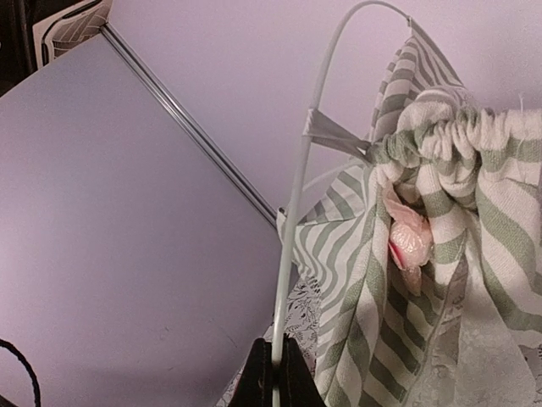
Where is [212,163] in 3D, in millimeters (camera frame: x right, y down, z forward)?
(-170, -110, 804)

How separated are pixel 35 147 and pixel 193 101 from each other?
42.3cm

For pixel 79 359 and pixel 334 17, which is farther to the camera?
pixel 79 359

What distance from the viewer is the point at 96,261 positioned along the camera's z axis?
57.1 cm

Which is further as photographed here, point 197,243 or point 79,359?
point 197,243

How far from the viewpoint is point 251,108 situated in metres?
0.619

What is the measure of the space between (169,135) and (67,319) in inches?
21.07

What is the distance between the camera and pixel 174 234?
70.2 cm

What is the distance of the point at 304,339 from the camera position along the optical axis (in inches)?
24.16

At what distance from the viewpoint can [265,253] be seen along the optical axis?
33.87 inches

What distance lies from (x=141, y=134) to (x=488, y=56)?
2.479ft

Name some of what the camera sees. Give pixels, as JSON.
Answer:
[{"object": "small pink scrap", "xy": [406, 242]}, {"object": "gathered ruffle", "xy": [440, 136]}, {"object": "thin white pole", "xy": [295, 197]}]

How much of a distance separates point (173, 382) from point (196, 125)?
693mm

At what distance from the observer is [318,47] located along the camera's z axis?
43.3 centimetres

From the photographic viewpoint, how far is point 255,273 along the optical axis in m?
0.825

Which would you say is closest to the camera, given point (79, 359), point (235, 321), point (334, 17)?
point (334, 17)

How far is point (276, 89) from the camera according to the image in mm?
545

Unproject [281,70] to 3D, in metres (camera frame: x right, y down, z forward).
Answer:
(0.017, -0.247, 0.507)
